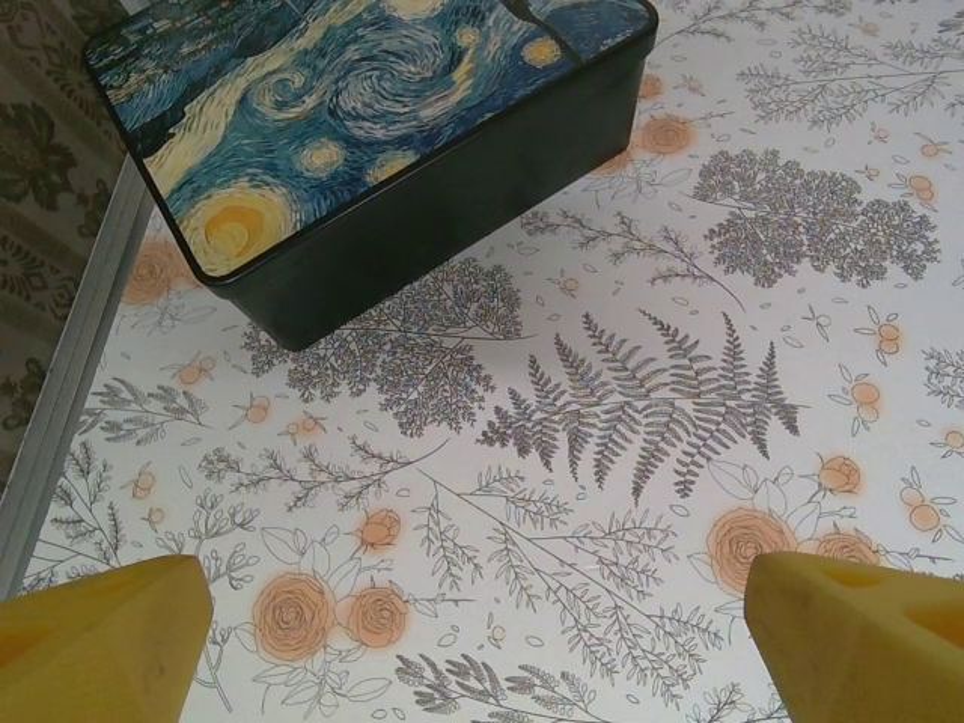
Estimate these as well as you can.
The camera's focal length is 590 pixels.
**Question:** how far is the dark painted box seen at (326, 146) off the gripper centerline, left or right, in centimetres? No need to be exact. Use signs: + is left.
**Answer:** 8

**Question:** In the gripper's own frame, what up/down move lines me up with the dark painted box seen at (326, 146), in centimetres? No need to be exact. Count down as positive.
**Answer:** -4

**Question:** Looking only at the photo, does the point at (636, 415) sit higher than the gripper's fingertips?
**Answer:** yes

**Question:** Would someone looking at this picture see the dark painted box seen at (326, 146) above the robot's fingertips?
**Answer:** yes

